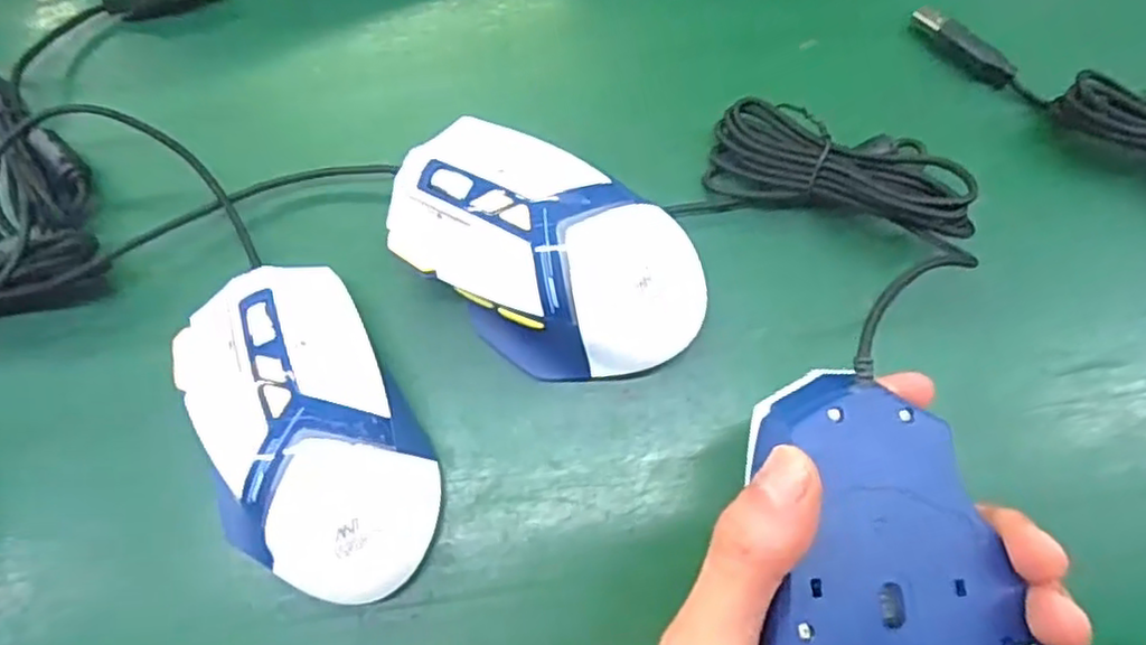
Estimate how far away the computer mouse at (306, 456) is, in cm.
26.8
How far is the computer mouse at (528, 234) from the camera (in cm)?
27.9
